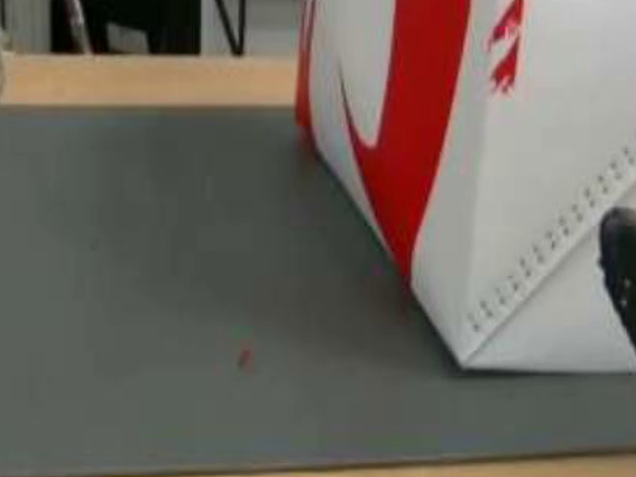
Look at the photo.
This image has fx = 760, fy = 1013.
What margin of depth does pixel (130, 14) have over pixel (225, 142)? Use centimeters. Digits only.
216.7

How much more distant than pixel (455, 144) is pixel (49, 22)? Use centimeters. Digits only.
228.9

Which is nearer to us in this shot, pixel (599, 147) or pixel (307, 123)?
pixel (599, 147)

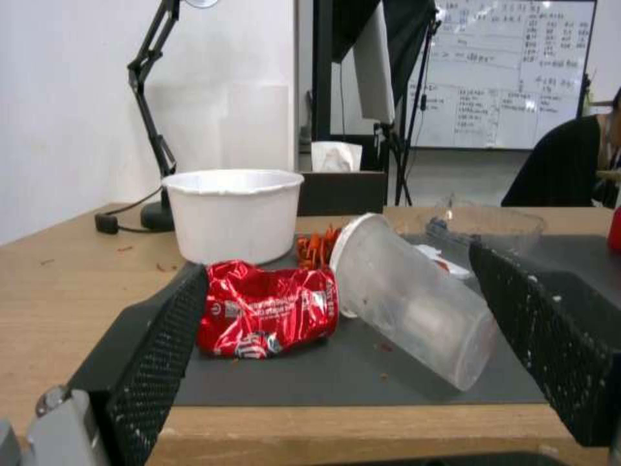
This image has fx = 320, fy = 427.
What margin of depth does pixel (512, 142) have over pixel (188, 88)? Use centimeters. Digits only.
177.4

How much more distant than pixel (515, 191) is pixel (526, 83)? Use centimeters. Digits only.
65.5

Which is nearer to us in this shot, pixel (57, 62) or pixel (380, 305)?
pixel (380, 305)

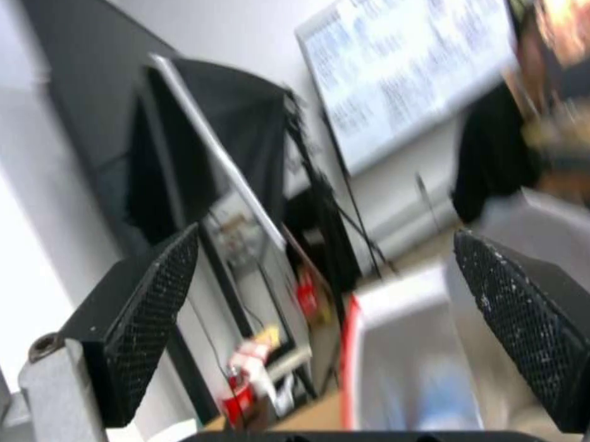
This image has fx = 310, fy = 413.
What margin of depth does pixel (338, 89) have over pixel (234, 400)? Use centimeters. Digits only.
118.1

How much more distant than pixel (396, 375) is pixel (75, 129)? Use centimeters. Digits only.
31.8

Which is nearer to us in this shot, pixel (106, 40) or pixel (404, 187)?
pixel (106, 40)

